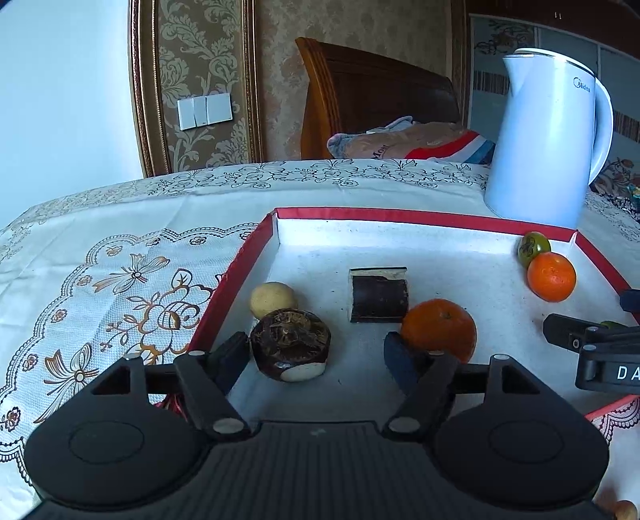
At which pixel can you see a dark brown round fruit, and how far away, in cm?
(291, 344), 14.1 cm

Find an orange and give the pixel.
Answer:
[439, 329]

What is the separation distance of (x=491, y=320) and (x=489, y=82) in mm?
3675

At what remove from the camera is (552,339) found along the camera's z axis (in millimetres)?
138

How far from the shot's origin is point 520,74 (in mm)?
235

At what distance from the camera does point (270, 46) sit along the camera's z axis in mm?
842

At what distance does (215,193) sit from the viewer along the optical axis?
0.383 metres

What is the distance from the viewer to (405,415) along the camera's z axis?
0.209 ft

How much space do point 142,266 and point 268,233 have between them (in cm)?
12.3

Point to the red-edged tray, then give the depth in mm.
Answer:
(400,216), 243 mm

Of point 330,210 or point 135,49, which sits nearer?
point 330,210

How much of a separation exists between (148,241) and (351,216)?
0.212 m

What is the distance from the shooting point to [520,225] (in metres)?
0.234

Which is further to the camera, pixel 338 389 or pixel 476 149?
pixel 476 149

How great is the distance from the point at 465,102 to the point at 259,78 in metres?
2.910

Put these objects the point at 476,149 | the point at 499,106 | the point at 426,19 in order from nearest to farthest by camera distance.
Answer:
the point at 476,149 → the point at 426,19 → the point at 499,106

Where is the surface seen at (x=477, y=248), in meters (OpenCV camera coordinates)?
(0.146, -0.016, 0.245)

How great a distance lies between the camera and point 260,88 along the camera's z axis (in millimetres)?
877

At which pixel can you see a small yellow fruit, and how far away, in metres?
(273,299), 0.170 metres

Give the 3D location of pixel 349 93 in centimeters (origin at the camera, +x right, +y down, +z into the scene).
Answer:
(13.4, -69.8, 106.8)

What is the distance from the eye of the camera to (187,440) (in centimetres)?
5.2
